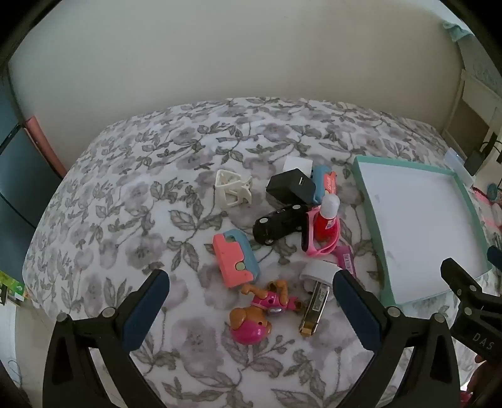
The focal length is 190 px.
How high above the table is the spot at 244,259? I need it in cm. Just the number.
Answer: 1.7
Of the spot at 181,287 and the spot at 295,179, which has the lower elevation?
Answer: spot at 181,287
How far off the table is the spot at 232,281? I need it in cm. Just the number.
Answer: 1.9
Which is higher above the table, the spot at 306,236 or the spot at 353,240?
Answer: spot at 306,236
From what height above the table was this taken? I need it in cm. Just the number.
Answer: 22.6
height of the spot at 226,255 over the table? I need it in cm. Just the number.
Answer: 1.9
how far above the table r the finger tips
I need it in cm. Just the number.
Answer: 9.8
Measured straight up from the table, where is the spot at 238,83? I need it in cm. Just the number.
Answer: 3.8
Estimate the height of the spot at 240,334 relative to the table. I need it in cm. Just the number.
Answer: 3.1
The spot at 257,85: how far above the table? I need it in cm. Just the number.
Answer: 2.8
